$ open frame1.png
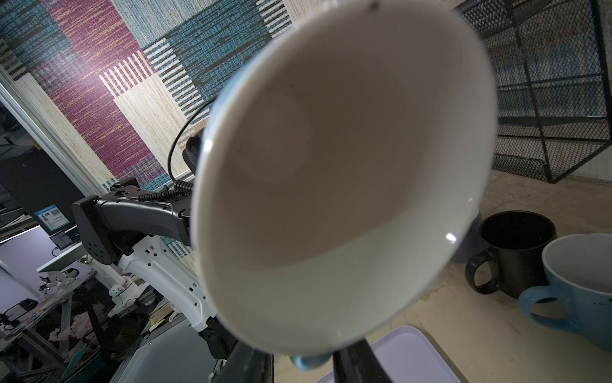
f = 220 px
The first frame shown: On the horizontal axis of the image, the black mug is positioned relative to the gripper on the right.
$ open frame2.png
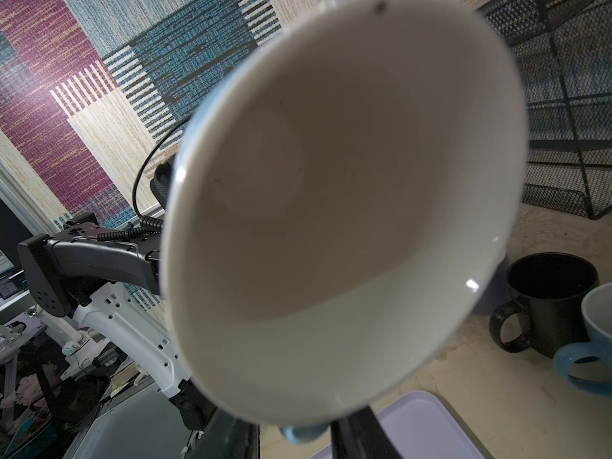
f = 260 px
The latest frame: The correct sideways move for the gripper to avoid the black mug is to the left.
